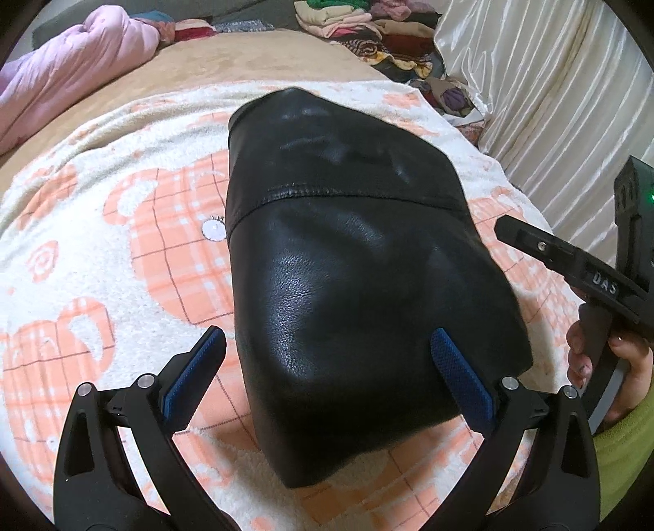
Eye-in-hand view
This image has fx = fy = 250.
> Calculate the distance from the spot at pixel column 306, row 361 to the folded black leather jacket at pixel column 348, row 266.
5.1 cm
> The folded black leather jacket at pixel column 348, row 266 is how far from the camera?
12.5 cm
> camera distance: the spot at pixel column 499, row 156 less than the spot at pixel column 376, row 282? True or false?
False
